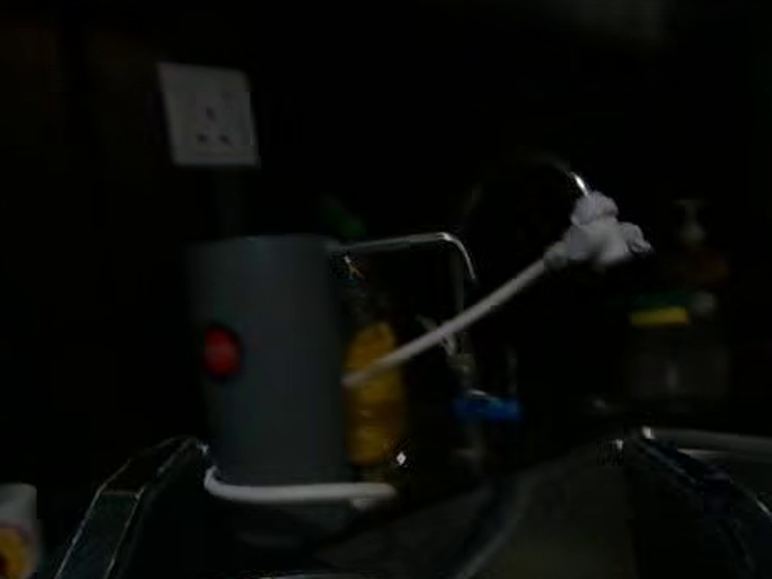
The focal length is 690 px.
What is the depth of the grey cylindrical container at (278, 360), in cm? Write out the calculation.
Real size ≈ 11.2 cm
Endpoints: (201, 364), (340, 357)
Size in the image = √((340 - 201)² + (364 - 357)²) = 139 px
Distance = focal length · real size / size in the image = 690 · 11.2 / 139 = 55.6 cm
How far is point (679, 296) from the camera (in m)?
0.967
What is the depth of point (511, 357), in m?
0.701
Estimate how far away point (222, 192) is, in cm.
63.1
